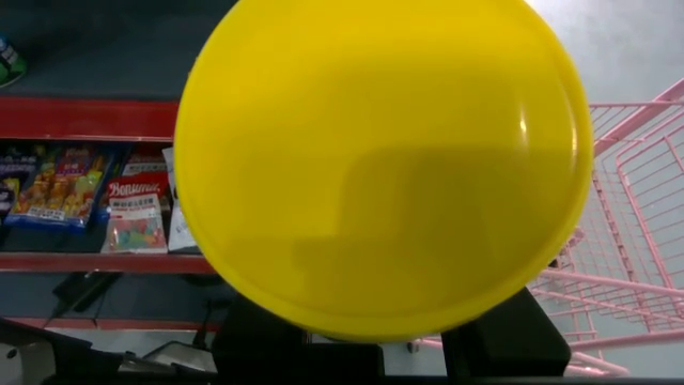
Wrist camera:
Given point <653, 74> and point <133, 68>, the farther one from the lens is point <653, 74>.
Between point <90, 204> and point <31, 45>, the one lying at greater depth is point <90, 204>.
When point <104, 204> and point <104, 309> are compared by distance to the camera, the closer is point <104, 204>.
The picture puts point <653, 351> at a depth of 100.6cm.
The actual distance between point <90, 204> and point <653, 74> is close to 223.5cm.
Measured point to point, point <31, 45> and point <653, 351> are 152.3cm apart.
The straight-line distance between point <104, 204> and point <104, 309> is 47.9cm.
